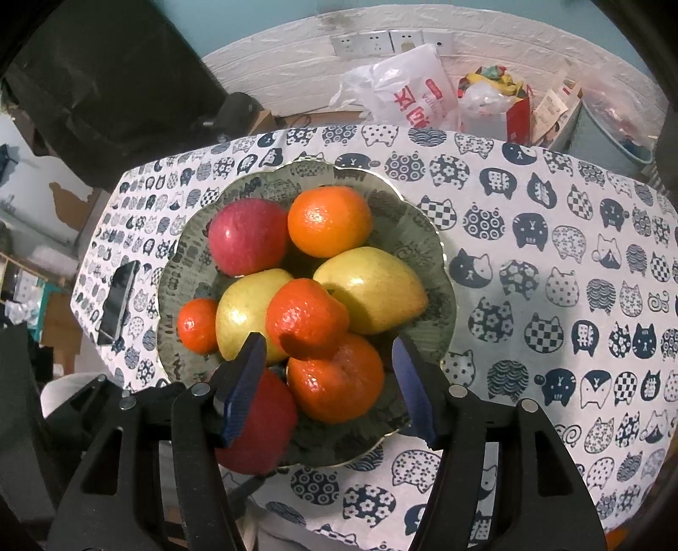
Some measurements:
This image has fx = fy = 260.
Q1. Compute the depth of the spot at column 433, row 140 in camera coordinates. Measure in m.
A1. 0.228 m

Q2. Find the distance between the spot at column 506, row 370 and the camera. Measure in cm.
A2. 16.7 cm

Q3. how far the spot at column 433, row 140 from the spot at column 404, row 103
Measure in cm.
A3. 40.9 cm

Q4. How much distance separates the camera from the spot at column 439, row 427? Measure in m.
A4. 0.063 m

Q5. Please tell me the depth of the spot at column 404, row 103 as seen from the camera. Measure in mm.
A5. 518 mm

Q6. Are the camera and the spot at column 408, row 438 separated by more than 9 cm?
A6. Yes

